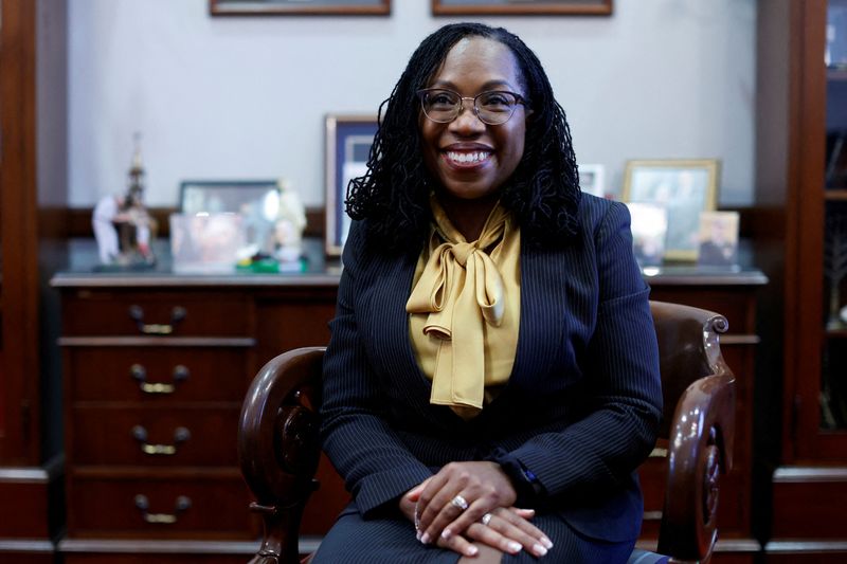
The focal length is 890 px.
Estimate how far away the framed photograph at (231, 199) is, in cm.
307.8
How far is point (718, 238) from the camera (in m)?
2.85
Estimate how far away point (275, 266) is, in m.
2.78
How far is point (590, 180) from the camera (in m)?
2.98
